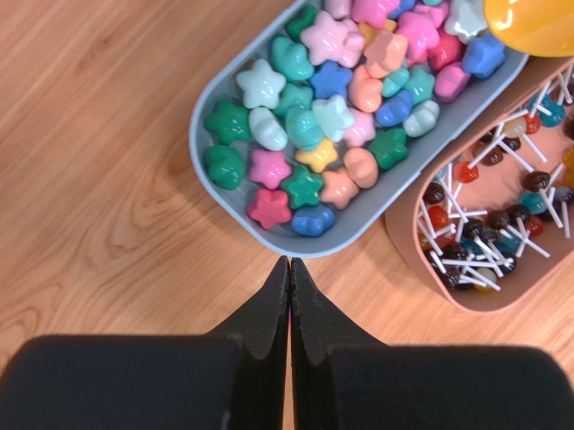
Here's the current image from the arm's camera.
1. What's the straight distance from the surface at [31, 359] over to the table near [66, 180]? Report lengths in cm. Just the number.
19.8
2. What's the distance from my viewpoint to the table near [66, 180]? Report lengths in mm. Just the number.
204
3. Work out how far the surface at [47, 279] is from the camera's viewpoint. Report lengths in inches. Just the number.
8.3
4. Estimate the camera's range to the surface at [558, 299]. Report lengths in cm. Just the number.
29.2
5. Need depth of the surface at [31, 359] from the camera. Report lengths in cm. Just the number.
3.3
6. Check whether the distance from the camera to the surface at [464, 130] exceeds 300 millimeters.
Nope.
